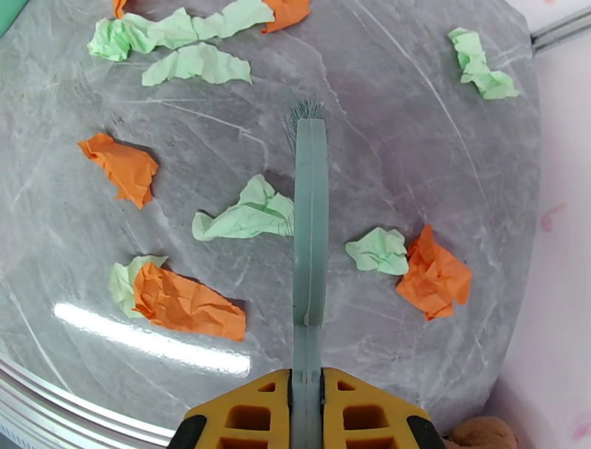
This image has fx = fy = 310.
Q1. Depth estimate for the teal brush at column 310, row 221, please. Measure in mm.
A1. 84mm.

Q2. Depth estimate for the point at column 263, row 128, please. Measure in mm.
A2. 251mm.

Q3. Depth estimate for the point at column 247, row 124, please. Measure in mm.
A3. 248mm.

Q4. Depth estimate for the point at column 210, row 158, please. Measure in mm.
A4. 242mm.

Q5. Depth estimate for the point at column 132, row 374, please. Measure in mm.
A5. 228mm.

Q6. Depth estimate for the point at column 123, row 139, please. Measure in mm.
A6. 224mm.

